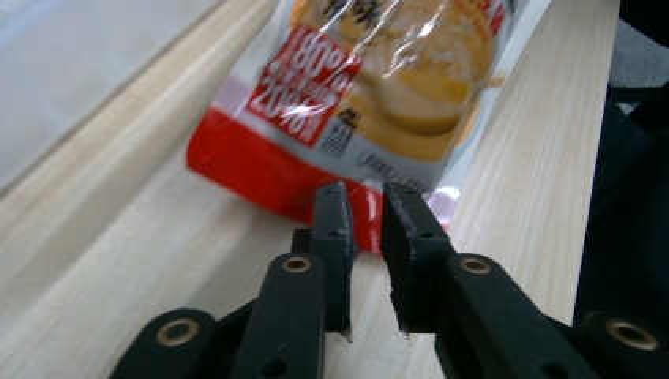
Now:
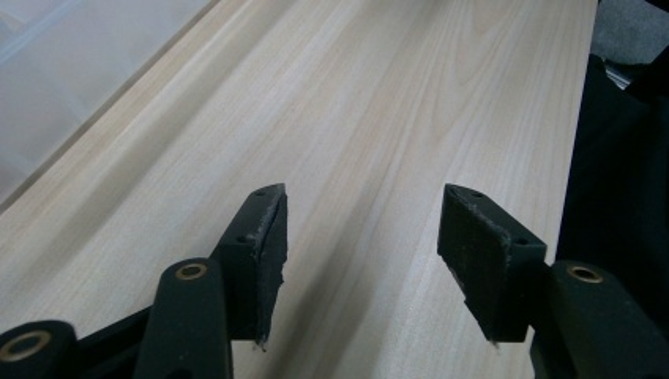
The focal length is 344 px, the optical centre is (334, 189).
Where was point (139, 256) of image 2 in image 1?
[125, 293]
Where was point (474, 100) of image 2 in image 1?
[495, 127]
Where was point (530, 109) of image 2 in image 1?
[551, 141]
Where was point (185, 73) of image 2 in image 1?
[187, 79]
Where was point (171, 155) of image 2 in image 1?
[167, 173]
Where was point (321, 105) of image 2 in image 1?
hidden
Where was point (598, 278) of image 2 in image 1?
on the gripper
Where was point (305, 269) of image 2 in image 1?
hidden
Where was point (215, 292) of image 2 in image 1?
on the gripper
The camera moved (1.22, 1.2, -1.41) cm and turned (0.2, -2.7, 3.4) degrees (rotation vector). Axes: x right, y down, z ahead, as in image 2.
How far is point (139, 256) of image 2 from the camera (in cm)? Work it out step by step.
Match in image 1: (125, 293)
Lens distortion: small
Without the rotation = (125, 293) rotated by (-0.2, 2.7, -3.4) degrees = (153, 303)
Parallax in y = 303 - 256 = 47 px
Pixels from centre = 303 - 189 = 114 px
Depth = (focal length * move down - pixels from centre * move ahead) / parallax = (344 * 1.2 - 114 * (-1.41)) / 47 = (412.8 - (-160.74)) / 47 = 573.54 / 47 = 12.2 cm
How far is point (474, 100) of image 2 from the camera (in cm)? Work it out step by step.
Match in image 1: (495, 127)
Lens distortion: small
Without the rotation = (495, 127) rotated by (-0.2, 2.7, -3.4) degrees = (511, 117)
Parallax in x = 511 - 474 = 37 px
Pixels from centre = 511 - 334 = 177 px
Depth = (focal length * move right - pixels from centre * move ahead) / parallax = (344 * 1.22 - 177 * (-1.41)) / 37 = (419.68 - (-249.57)) / 37 = 669.25 / 37 = 18.1 cm
